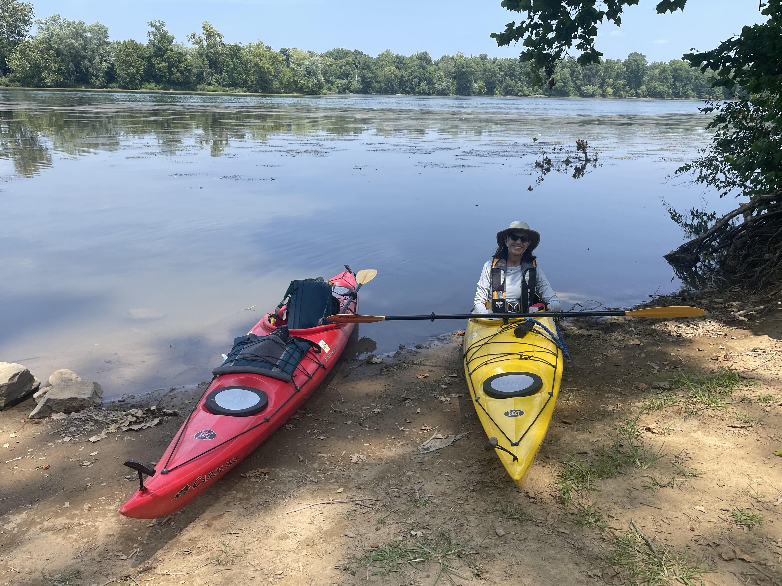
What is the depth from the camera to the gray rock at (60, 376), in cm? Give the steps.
Edge pixels: (44, 385), (81, 378)
True size parallel to the image plane ≈ 34.6 cm
Apparent size = √((81 − 44)² + (385 − 378)²) = 38 px
Focal length ≈ 530 px
Distance from the camera = focal length × true size / apparent size = 530 × 34.6 / 38 = 482.6 cm
